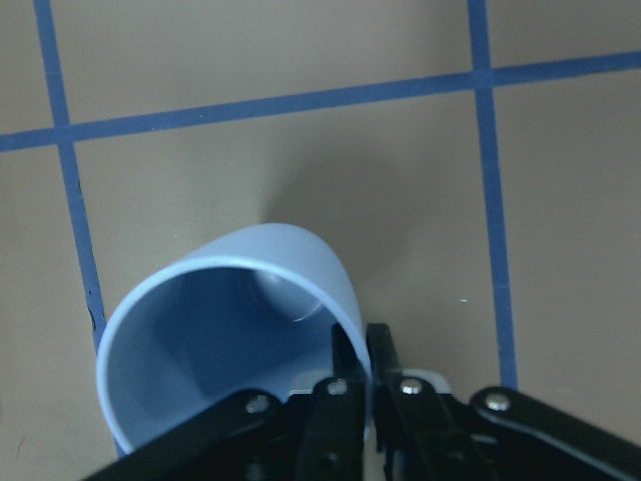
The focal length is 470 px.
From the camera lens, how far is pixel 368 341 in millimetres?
150

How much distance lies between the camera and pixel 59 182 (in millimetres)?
270

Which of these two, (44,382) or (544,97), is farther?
(44,382)

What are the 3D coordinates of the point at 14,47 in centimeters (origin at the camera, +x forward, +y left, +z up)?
(26.1, 17.6, 10.7)

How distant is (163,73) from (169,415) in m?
0.18

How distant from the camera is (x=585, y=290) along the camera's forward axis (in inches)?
10.45

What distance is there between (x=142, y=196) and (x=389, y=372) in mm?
199

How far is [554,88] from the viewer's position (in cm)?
25.2

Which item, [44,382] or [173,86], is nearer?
[173,86]

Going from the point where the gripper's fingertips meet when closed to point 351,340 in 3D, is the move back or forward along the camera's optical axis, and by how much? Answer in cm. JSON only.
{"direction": "back", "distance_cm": 2.5}

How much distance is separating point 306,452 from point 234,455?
0.084ft

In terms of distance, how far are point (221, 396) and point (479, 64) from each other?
209 mm

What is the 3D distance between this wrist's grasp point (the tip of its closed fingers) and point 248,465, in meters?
0.06

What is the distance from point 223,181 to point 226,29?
8.2cm

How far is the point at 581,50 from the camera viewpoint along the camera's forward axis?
0.814 ft

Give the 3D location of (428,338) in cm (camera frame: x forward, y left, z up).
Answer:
(27.3, -5.8, -5.8)

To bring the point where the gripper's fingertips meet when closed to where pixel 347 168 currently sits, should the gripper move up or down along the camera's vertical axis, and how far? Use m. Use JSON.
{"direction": "up", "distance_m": 0.078}

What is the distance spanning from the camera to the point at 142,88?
261 mm

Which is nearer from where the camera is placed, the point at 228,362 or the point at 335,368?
the point at 335,368

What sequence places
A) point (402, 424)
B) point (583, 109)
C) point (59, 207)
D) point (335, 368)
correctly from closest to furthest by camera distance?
point (402, 424) → point (335, 368) → point (583, 109) → point (59, 207)

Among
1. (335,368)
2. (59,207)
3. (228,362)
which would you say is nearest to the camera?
(335,368)

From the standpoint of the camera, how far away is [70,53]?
0.26 m

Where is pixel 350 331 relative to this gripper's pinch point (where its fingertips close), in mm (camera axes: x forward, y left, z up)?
(-24, 5, 12)

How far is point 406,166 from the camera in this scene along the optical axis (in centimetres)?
26.0

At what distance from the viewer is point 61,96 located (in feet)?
0.86

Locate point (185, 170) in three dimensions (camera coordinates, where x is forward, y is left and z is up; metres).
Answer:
(0.266, 0.081, 0.039)
